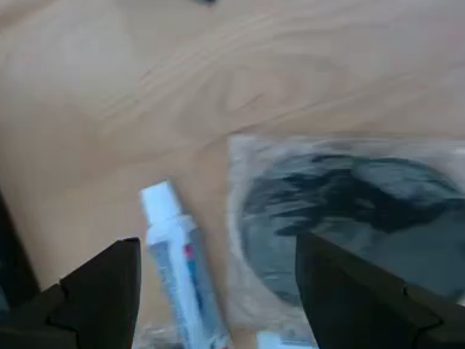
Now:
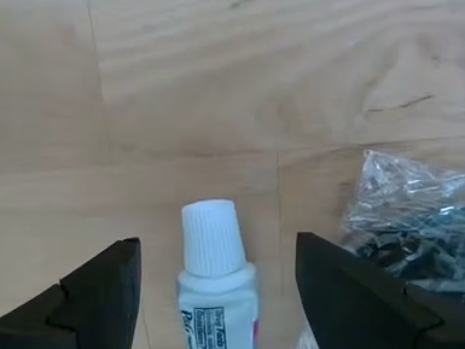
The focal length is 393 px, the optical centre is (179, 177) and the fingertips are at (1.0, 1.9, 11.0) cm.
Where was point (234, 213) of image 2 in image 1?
[170, 187]
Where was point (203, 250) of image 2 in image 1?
[153, 210]
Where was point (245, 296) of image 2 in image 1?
[178, 230]
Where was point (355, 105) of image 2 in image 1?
[220, 111]
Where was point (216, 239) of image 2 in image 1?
[160, 203]
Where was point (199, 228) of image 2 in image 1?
[150, 200]
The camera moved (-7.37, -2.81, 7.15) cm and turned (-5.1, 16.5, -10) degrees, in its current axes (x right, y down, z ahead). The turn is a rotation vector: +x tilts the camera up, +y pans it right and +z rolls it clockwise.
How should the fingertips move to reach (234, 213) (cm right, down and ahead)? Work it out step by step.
Match in image 1: (170, 187)
Lens distortion: small
With the camera's turn undone = (170, 187) rotated by (5.1, -16.5, 10) degrees = (55, 139)
Shift in x = 55 - 234 = -179 px
Pixels from centre = 55 - 179 = -124 px
Depth = (focal length * move right - pixels from centre * move ahead) / shift = (393 * (-7.37) - (-124) * 7.15) / (-179) = (-2896.41 - (-886.6)) / (-179) = -2009.81 / (-179) = 11.2 cm
Right of the camera = (x - centre x) * depth / focal length = (234 - 179) * 11.2 / 393 = 1.6 cm
Down from the camera = (y - centre y) * depth / focal length = (213 - 177) * 11.2 / 393 = 1.0 cm
Offset = (right, down, depth) - fingertips = (1.6, 1.0, 11.2) - (1.0, 1.9, 11.0) = (0.6, -0.9, 0.2) cm
Between the fingers? maybe
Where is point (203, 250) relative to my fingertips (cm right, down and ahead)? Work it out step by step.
Match in image 1: (153, 210)
Lens distortion: small
With the camera's turn undone = (153, 210) rotated by (5.1, -16.5, 10) degrees = (32, 160)
Shift in x = 32 - 203 = -171 px
Pixels from centre = 32 - 179 = -147 px
Depth = (focal length * move right - pixels from centre * move ahead) / shift = (393 * (-7.37) - (-147) * 7.15) / (-171) = (-2896.41 - (-1051.05)) / (-171) = -1845.36 / (-171) = 10.8 cm
Right of the camera = (x - centre x) * depth / focal length = (203 - 179) * 10.8 / 393 = 0.7 cm
Down from the camera = (y - centre y) * depth / focal length = (250 - 177) * 10.8 / 393 = 2.0 cm
Offset = (right, down, depth) - fingertips = (0.7, 2.0, 10.8) - (1.0, 1.9, 11.0) = (-0.3, 0.1, -0.2) cm
Between the fingers? yes
